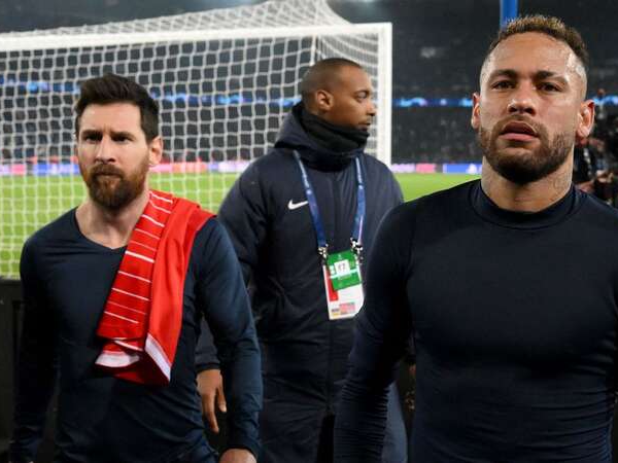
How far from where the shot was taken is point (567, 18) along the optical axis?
3438 cm

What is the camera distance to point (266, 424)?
2.99 meters

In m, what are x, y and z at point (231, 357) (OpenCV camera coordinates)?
(-0.19, 0.31, 2.28)

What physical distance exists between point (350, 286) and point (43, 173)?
22783mm

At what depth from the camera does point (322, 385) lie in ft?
9.66

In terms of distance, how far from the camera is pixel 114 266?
2201 mm

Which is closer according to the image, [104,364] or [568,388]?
[568,388]

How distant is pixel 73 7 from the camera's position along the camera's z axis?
1404 inches

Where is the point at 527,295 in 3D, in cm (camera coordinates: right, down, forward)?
(35, 10, 145)

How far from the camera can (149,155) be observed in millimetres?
2338

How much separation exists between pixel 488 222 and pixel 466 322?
17 cm

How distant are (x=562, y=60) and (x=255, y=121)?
2597 centimetres

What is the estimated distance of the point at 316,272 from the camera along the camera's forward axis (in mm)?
2955

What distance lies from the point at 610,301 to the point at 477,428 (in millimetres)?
289

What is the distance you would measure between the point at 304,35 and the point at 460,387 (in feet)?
17.0

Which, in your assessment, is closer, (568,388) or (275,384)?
(568,388)

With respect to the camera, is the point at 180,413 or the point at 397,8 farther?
the point at 397,8

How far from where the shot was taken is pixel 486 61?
1.59m

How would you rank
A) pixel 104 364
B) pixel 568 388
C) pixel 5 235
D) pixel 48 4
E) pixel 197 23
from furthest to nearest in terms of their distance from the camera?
pixel 48 4, pixel 5 235, pixel 197 23, pixel 104 364, pixel 568 388

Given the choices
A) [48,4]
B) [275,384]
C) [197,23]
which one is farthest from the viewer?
[48,4]

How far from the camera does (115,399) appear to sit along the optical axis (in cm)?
217

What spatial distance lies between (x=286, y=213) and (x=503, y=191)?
151 centimetres

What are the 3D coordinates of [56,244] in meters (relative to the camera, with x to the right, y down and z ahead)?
(-0.61, 0.03, 2.22)
